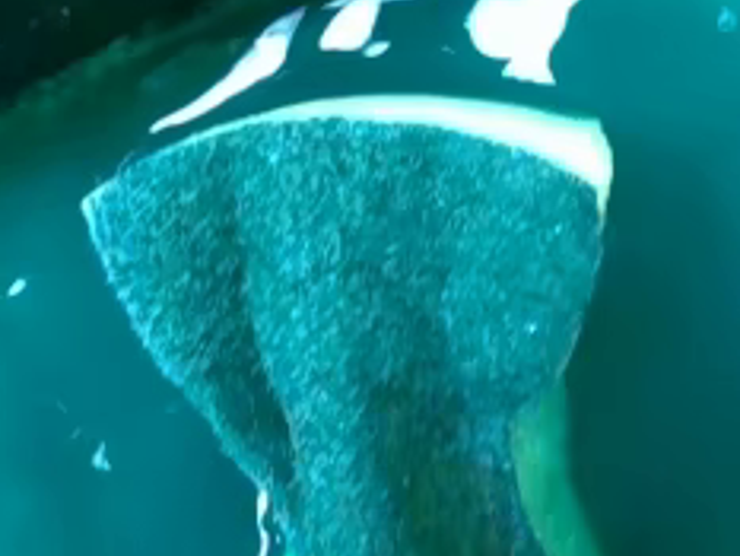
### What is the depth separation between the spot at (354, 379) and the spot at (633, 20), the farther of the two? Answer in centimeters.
2.6

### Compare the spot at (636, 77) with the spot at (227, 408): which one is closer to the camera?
spot at (227, 408)

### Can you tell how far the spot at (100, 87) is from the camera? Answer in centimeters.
13.1

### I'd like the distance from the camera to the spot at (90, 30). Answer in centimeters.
12.6

